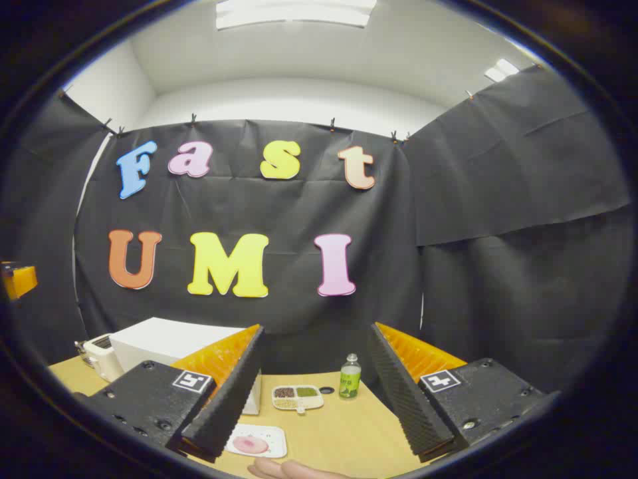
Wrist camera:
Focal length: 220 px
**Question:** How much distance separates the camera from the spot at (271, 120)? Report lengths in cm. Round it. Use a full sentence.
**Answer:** Along the camera's viewing axis, the spot at (271, 120) is 91 cm out.

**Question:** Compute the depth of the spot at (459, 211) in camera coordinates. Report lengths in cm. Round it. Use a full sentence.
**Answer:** Measured from the camera, the spot at (459, 211) is 73 cm away.

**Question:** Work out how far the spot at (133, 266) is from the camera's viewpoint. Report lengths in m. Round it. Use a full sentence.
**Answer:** The range from the camera to the spot at (133, 266) is 0.64 m.

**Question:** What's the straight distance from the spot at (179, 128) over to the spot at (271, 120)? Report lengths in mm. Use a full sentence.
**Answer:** Measured in 3D, the distance from the spot at (179, 128) to the spot at (271, 120) is 498 mm.

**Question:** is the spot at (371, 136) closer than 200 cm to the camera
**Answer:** Yep

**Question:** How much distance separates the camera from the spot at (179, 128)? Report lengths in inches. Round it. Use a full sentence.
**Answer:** The z-distance from the camera to the spot at (179, 128) is 31 in.

